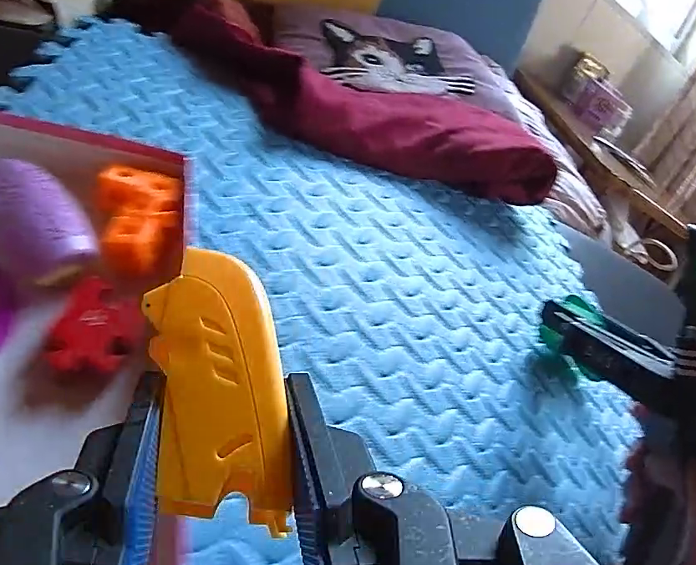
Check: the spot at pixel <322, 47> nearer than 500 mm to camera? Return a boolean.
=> false
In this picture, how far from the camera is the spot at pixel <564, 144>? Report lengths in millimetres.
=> 1161 mm
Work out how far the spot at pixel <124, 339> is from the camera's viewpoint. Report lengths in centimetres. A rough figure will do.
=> 19 cm
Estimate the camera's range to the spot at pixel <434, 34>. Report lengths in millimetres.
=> 880 mm
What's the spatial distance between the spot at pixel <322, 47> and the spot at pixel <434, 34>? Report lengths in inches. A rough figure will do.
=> 10 in
